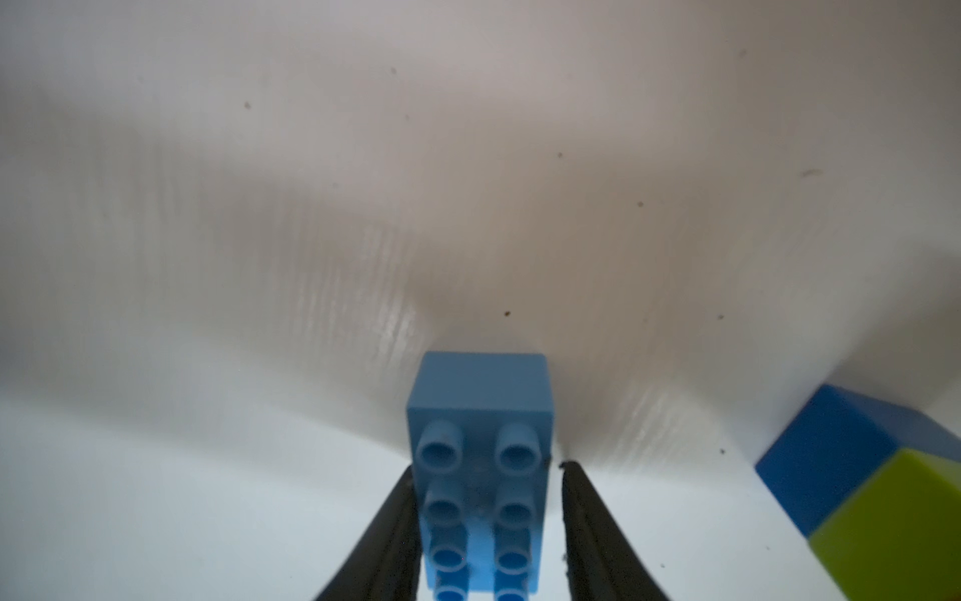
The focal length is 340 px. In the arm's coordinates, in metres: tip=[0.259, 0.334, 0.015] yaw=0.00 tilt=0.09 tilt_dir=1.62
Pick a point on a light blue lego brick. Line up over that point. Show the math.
Light blue lego brick: at (481, 415)
Going straight down, the gripper lands at: (485, 488)
Offset right in the image ~ -0.001 m
Offset up in the image ~ 0.034 m
Image right, in the arm's axes = (cos(yaw), sin(yaw)) = (cos(0.00), sin(0.00)) = (1.000, 0.000)
Image up, in the arm's axes = (-sin(yaw), cos(yaw)) = (0.000, 1.000)
Move = offset right * image right + offset up * image up = -0.001 * (1.000, 0.000) + 0.034 * (0.000, 1.000) = (-0.001, 0.034) m
Goal = tip + move = (0.259, 0.334) + (-0.001, 0.034) = (0.258, 0.368) m
Distance to move = sqrt((-0.001)**2 + 0.034**2) = 0.034 m
Lined up before the move (within 0.02 m)? 0.034 >= 0.02, so no
